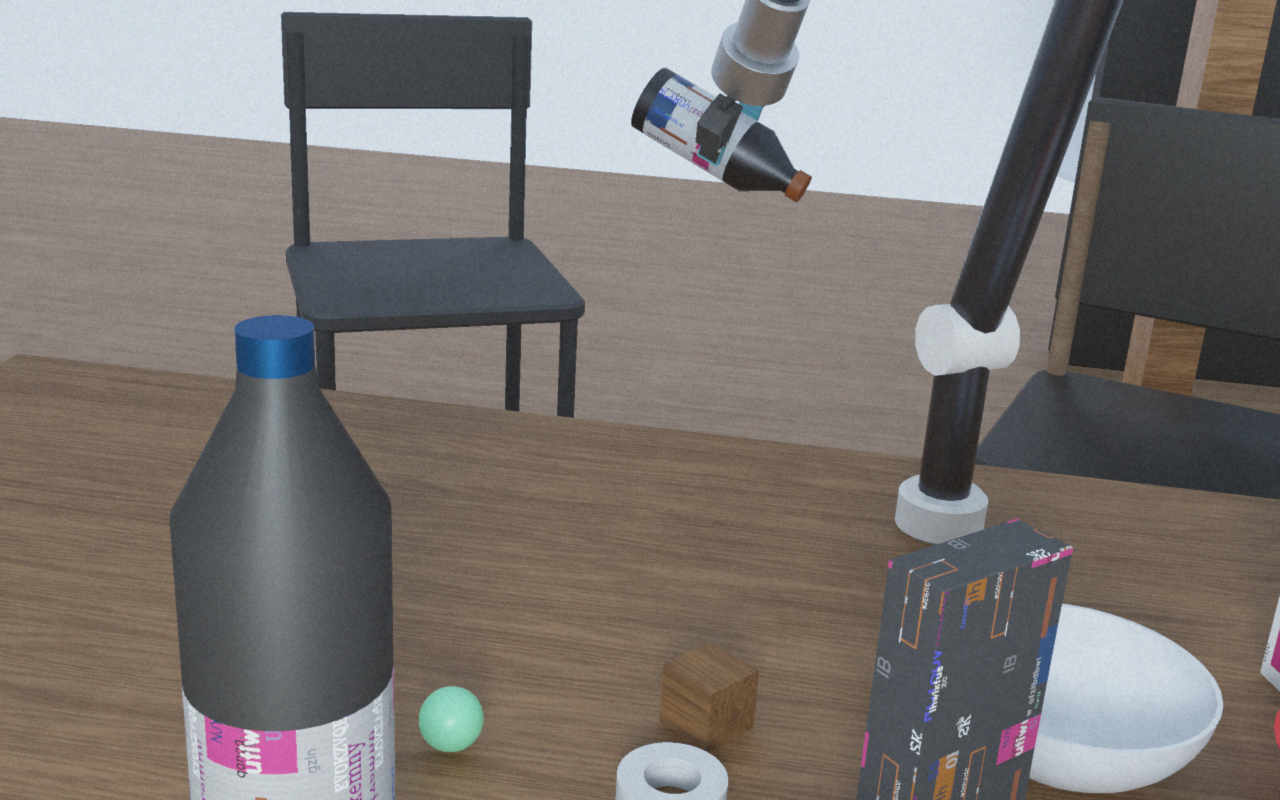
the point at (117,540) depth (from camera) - 39.9 inches.
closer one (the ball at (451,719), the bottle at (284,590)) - The bottle.
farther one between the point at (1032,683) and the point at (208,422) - The point at (208,422).
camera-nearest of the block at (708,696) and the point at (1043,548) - The point at (1043,548).
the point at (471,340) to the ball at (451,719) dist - 103.1 inches.
